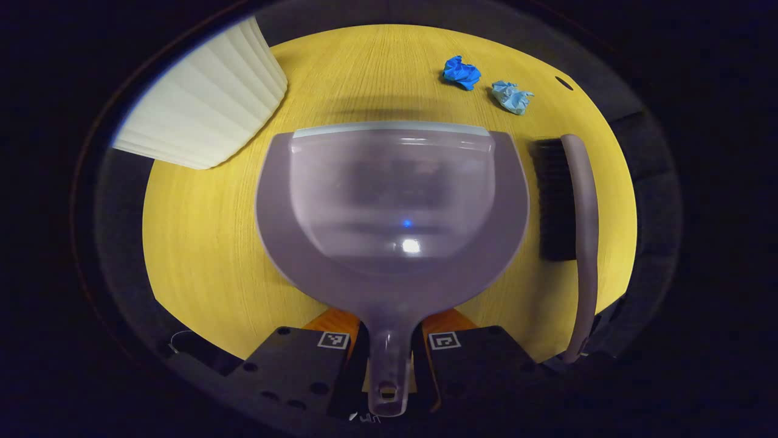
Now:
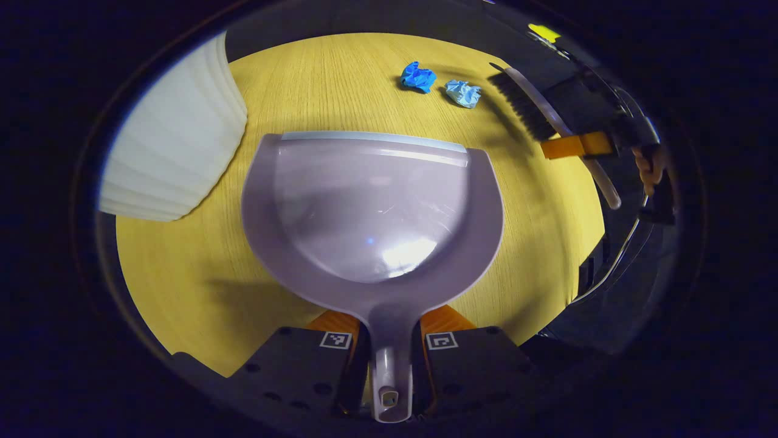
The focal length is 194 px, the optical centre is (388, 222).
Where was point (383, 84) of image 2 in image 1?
[423, 76]
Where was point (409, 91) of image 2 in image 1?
[450, 86]
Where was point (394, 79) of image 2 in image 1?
[437, 72]
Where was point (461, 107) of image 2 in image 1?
[506, 111]
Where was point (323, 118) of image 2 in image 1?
[351, 102]
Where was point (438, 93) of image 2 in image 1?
[483, 93]
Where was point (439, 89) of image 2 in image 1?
[485, 88]
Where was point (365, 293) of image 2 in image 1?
[315, 272]
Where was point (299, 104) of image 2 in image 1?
[335, 86]
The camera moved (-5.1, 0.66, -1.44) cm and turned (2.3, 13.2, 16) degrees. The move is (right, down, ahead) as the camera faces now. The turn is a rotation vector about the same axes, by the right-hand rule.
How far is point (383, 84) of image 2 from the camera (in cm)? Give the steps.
In image 1: (423, 76)
Lens distortion: too large to triangulate
Estimated depth ≈ 20.8 cm
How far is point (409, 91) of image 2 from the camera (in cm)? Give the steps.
In image 1: (450, 86)
Lens distortion: too large to triangulate
Estimated depth ≈ 21.4 cm
